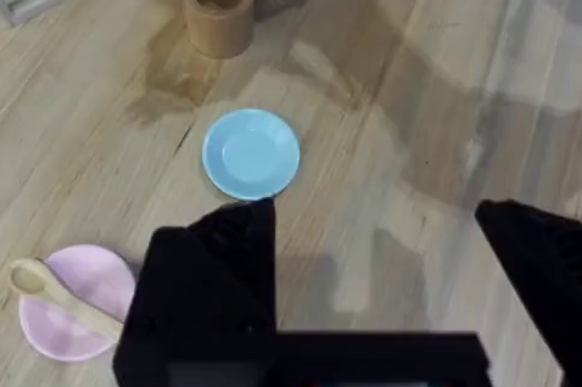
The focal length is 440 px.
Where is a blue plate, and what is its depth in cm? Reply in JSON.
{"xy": [251, 142], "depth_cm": 37.2}
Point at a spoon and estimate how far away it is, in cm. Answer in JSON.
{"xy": [34, 282], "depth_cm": 30.8}
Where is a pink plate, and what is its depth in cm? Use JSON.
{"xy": [89, 268], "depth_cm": 32.2}
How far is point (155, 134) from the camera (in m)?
0.368
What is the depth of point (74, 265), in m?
0.321
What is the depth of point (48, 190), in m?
0.345
